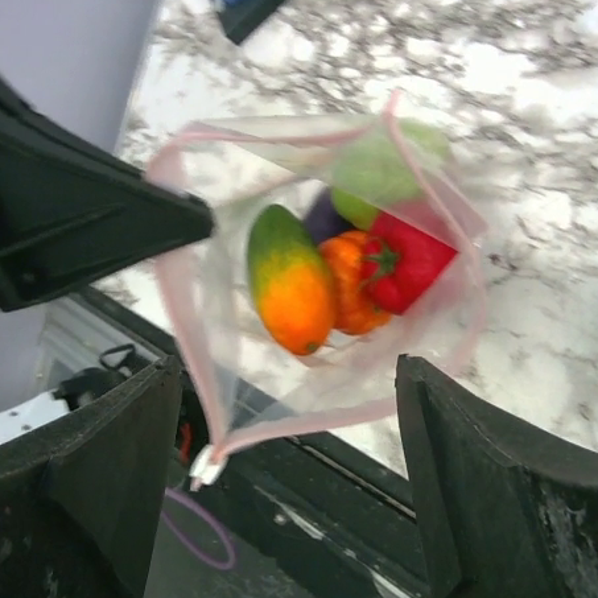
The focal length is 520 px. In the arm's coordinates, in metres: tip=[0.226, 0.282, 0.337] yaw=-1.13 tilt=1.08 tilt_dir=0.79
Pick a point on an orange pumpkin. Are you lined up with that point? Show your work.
Orange pumpkin: pixel (357, 313)
Where the gripper would land if lowered vertically: (517, 361)
Offset right in the picture ~ -0.092 m
Offset up in the picture ~ 0.037 m
Picture right, in the arm's axes = (cos(yaw), sin(yaw)) = (cos(-1.13), sin(-1.13)) = (0.427, -0.904)
Picture up, in the arm's axes = (-sin(yaw), cos(yaw)) = (0.904, 0.427)
Move = offset right * picture right + offset up * picture up = -0.092 * (0.427, -0.904) + 0.037 * (0.904, 0.427) = (-0.006, 0.099) m
Target = tip + move = (0.226, 0.282) + (-0.006, 0.099) = (0.220, 0.381) m
Length of the move = sqrt((-0.006)**2 + 0.099**2) = 0.099 m
Lined up (within 0.02 m)? 0.099 >= 0.02, so no
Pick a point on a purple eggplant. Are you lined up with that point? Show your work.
Purple eggplant: pixel (322, 221)
Where the gripper would land if lowered vertically: (517, 361)
Offset right in the picture ~ -0.146 m
Offset up in the picture ~ 0.125 m
Picture right, in the arm's axes = (cos(yaw), sin(yaw)) = (cos(-1.13), sin(-1.13)) = (0.427, -0.904)
Picture up, in the arm's axes = (-sin(yaw), cos(yaw)) = (0.904, 0.427)
Move = offset right * picture right + offset up * picture up = -0.146 * (0.427, -0.904) + 0.125 * (0.904, 0.427) = (0.051, 0.185) m
Target = tip + move = (0.226, 0.282) + (0.051, 0.185) = (0.277, 0.467) m
Length of the move = sqrt(0.051**2 + 0.185**2) = 0.192 m
Lined up (within 0.02 m)? 0.192 >= 0.02, so no
